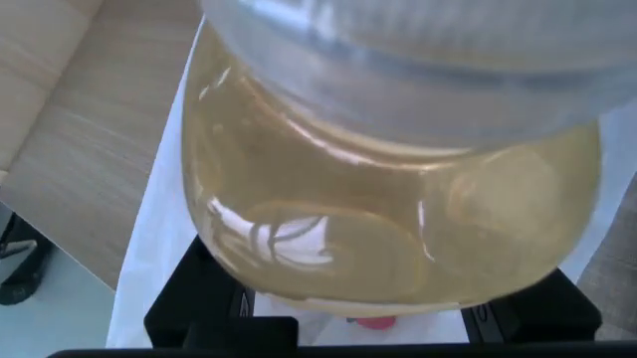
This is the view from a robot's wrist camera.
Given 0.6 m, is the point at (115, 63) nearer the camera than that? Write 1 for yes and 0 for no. 1
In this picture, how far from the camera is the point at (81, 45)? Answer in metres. Somewhere near 0.434 m.
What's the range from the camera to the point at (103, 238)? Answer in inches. 12.5 in from the camera.
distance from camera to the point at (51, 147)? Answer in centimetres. Looks like 41.2 cm.
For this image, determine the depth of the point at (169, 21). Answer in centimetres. It's roughly 39.3 cm from the lens.
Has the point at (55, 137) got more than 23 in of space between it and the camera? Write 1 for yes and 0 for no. 0
